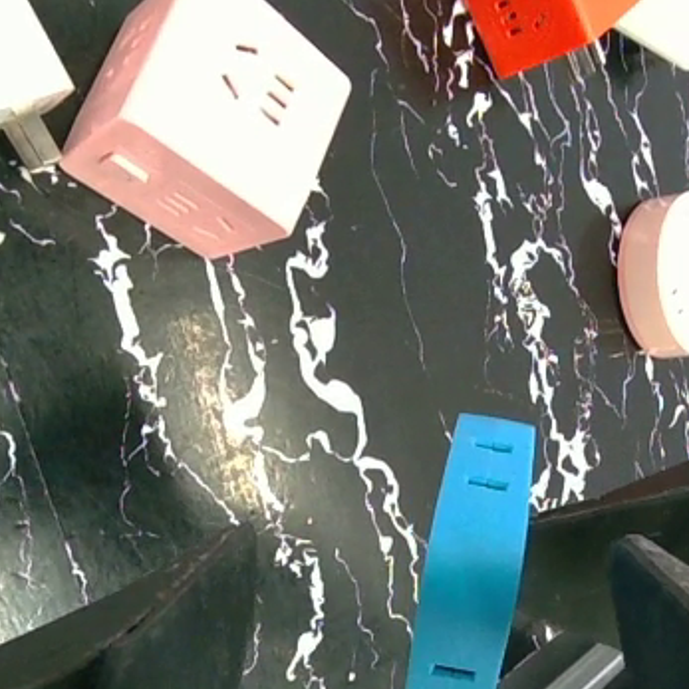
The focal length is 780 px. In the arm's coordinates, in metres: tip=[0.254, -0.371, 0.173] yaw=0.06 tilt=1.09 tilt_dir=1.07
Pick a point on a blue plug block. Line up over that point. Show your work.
Blue plug block: pixel (469, 592)
Where the gripper would land: (437, 552)
Offset right in the picture ≈ -0.009 m (as if seen from straight overhead; perspective puts the point's pixel right of the landing spot)
Offset up in the picture ≈ -0.003 m
Picture right, in the arm's axes = (cos(yaw), sin(yaw)) = (cos(0.06), sin(0.06)) = (0.998, 0.060)
Picture up, in the arm's axes = (-sin(yaw), cos(yaw)) = (-0.060, 0.998)
Move = offset right × picture right + offset up × picture up = -0.009 × (0.998, 0.060) + (-0.003) × (-0.060, 0.998) = (-0.009, -0.004) m
New position = tip + move = (0.254, -0.371) + (-0.009, -0.004) = (0.245, -0.375) m
Length of the move = √((-0.009)² + (-0.004)²) = 0.010 m
Already lined up (within 0.02 m)? 0.010 < 0.02, so yes
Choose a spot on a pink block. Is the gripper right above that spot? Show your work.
Pink block: pixel (209, 118)
Where the gripper would land: (437, 552)
Offset right in the picture ≈ 0.005 m (as if seen from straight overhead; perspective puts the point's pixel left of the landing spot)
Offset up in the picture ≈ 0.114 m
Picture right, in the arm's axes = (cos(yaw), sin(yaw)) = (cos(0.06), sin(0.06)) = (0.998, 0.060)
Picture up, in the arm's axes = (-sin(yaw), cos(yaw)) = (-0.060, 0.998)
Move = offset right × picture right + offset up × picture up = 0.005 × (0.998, 0.060) + 0.114 × (-0.060, 0.998) = (-0.002, 0.114) m
New position = tip + move = (0.254, -0.371) + (-0.002, 0.114) = (0.252, -0.257) m
Length of the move = √((-0.002)² + 0.114²) = 0.114 m
Lined up (within 0.02 m)? 0.114 ≥ 0.02, so no
